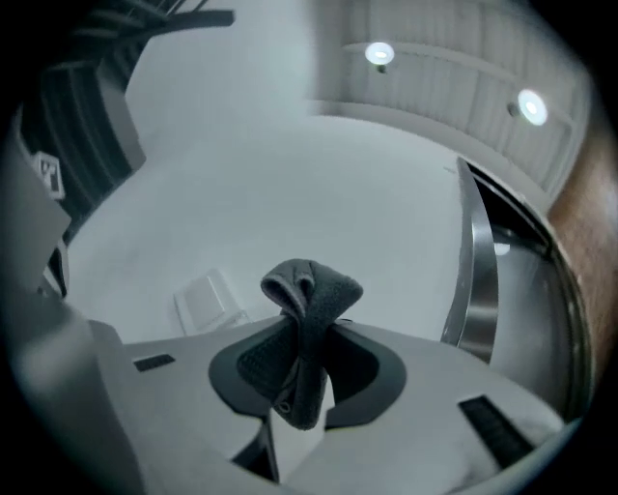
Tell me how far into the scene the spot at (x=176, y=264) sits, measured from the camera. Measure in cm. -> 18.9 centimetres.
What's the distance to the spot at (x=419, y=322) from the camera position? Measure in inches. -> 6.0 inches.
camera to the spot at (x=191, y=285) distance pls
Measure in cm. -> 16.8 centimetres.
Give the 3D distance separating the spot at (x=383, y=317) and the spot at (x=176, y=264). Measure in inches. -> 12.7 inches.
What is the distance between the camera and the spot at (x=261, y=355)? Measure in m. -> 0.060 metres.
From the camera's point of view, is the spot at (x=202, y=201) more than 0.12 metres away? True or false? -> True.
